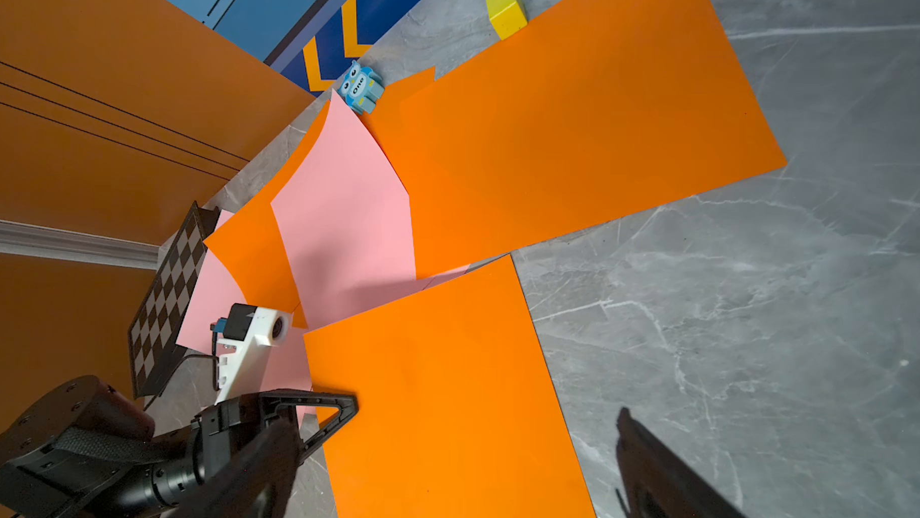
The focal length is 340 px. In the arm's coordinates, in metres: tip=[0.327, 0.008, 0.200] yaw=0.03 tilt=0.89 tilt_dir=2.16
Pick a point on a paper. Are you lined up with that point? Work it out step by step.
Paper: at (460, 475)
Spot straight below the gripper: (597, 378)
Error right in the picture ≈ -0.116 m
Error up in the picture ≈ -0.079 m
Picture right, in the arm's axes = (cos(yaw), sin(yaw)) = (cos(0.03), sin(0.03)) = (1.000, 0.030)
Picture up, in the arm's axes = (-sin(yaw), cos(yaw)) = (-0.030, 1.000)
Move = error right × picture right + error up × picture up = -0.116 × (1.000, 0.030) + (-0.079) × (-0.030, 1.000) = (-0.114, -0.082) m
Target = tip + move = (0.327, 0.008) + (-0.114, -0.082) = (0.213, -0.074) m
Distance to move = √((-0.114)² + (-0.082)²) = 0.140 m
Lined up (within 0.02 m)? 0.140 ≥ 0.02, so no
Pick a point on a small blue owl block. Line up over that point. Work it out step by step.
Small blue owl block: at (362, 89)
Spot straight below the gripper: (597, 378)
Error right in the picture ≈ -0.256 m
Error up in the picture ≈ 0.321 m
Picture right, in the arm's axes = (cos(yaw), sin(yaw)) = (cos(0.03), sin(0.03)) = (1.000, 0.030)
Picture up, in the arm's axes = (-sin(yaw), cos(yaw)) = (-0.030, 1.000)
Move = error right × picture right + error up × picture up = -0.256 × (1.000, 0.030) + 0.321 × (-0.030, 1.000) = (-0.266, 0.313) m
Target = tip + move = (0.327, 0.008) + (-0.266, 0.313) = (0.061, 0.321) m
Distance to move = √((-0.266)² + 0.313²) = 0.411 m
Lined up to begin with (within 0.02 m)? 0.411 ≥ 0.02, so no
